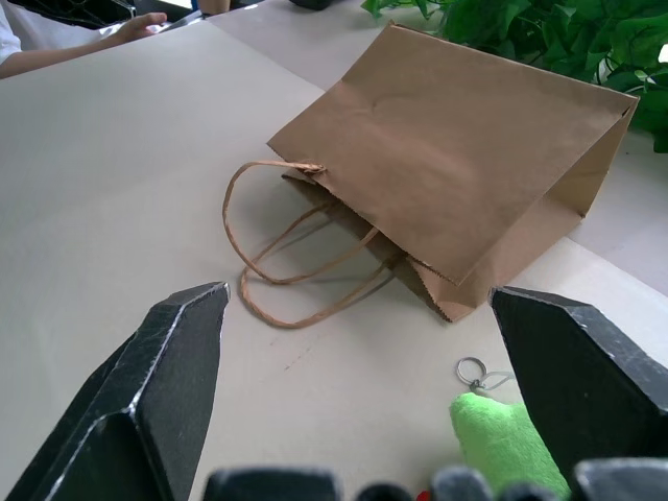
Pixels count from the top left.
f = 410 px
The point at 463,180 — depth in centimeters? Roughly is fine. ~24 centimetres.
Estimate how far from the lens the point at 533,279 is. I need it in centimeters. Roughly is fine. ~26 centimetres.
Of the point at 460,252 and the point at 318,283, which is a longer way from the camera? The point at 318,283.
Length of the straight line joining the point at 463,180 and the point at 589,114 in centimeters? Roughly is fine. ~8 centimetres.
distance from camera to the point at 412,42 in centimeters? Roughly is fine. ~31 centimetres.
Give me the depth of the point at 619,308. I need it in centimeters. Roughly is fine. ~24 centimetres.
